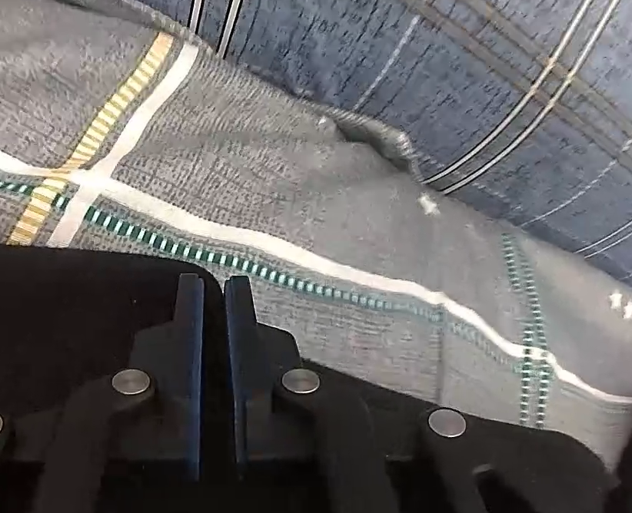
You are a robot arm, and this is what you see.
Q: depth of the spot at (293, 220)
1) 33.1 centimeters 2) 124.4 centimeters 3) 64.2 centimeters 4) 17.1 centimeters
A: 4
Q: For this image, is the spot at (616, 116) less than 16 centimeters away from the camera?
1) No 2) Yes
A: 1
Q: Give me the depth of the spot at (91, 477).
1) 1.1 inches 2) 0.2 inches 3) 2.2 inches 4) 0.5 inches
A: 3
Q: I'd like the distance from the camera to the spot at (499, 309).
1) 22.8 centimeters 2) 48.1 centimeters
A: 1
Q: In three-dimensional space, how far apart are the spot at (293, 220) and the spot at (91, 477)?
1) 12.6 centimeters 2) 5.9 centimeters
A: 1
